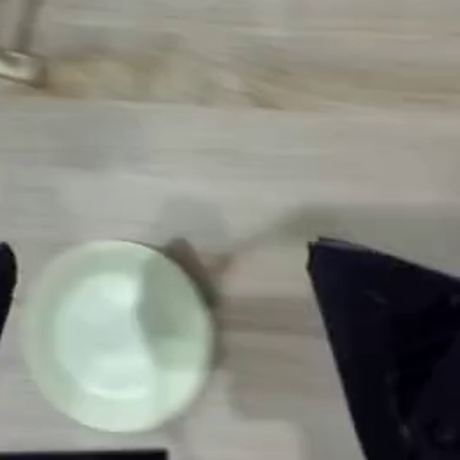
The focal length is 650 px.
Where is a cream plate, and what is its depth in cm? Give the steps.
Position in the image: (113, 335)
Edge pixels: (20, 335), (215, 335)
Span in pixels = 215 − 20 = 195 px
True span ≈ 12.3 cm
Depth = focal length × true span / span in pixels = 650 × 12.3 / 195 = 41.0 cm
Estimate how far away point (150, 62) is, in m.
0.412
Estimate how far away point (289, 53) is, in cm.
40.0
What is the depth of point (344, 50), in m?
0.396
